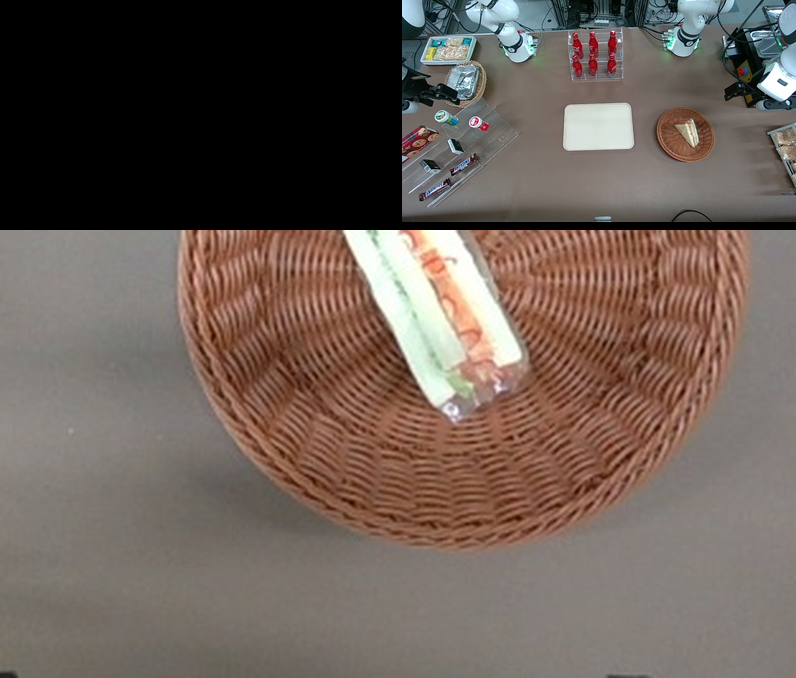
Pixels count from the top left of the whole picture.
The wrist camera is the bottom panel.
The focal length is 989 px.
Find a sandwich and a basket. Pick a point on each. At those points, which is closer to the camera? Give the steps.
Sandwich: pixel (430, 279), depth ≈ 47.1 cm
Basket: pixel (652, 248), depth ≈ 54.4 cm
Depths: 47.1 < 54.4
Closer to the camera: sandwich
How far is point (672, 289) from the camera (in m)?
0.540
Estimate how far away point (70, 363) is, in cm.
57.6
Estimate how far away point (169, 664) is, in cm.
62.1
